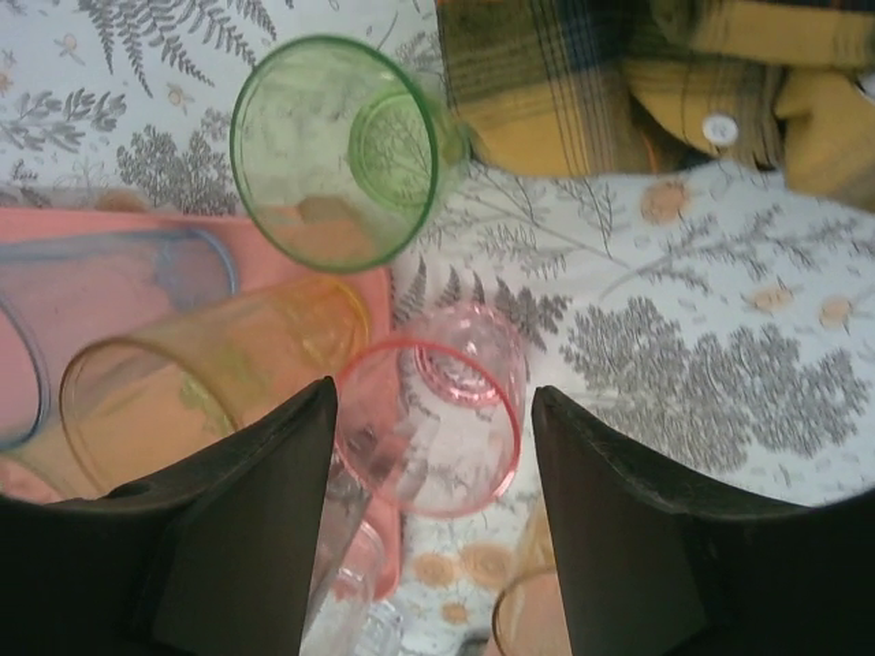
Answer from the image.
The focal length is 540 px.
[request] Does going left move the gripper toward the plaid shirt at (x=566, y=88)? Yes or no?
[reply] No
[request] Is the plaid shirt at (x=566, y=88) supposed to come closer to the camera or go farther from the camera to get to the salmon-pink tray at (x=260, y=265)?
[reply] farther
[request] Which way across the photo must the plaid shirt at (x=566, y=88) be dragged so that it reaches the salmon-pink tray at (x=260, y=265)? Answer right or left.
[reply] left
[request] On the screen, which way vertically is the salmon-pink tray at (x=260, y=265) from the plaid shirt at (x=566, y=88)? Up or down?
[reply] down
